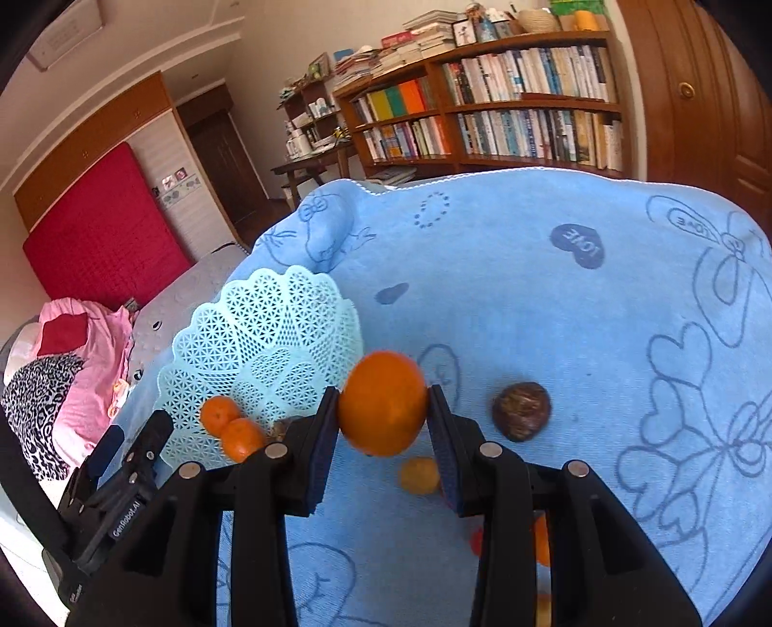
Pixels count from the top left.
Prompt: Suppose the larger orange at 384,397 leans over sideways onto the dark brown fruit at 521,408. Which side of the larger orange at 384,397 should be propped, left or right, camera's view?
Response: Right.

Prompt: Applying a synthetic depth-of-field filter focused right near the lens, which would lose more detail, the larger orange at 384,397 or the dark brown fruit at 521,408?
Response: The dark brown fruit.

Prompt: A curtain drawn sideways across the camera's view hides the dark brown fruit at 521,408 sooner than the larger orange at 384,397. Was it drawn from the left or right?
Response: Right.

